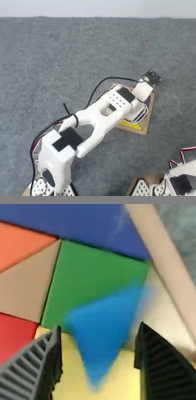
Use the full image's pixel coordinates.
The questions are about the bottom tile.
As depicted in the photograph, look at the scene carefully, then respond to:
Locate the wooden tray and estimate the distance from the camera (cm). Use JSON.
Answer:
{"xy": [179, 289], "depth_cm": 12.6}

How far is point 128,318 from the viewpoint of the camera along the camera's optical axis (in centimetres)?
12.6

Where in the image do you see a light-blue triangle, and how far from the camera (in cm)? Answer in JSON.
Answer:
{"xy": [106, 316], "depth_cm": 12.5}

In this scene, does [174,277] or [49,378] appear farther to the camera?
[174,277]

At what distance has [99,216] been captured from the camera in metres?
0.119

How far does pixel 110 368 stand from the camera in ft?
0.425

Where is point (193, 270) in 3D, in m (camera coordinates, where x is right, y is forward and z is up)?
(0.040, 0.131, 0.013)

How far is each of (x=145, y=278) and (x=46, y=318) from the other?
1.68 inches

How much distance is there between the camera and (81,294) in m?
0.123

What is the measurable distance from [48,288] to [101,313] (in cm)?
2.4

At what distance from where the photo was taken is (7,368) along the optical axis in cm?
9.9

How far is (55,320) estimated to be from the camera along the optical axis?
12.5 centimetres

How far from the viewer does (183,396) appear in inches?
3.49

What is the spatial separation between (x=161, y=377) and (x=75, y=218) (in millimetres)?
66

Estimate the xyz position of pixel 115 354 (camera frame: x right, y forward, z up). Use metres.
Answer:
(0.007, 0.128, -0.022)

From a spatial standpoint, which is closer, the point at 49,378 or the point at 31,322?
the point at 49,378

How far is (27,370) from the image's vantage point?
0.101 metres
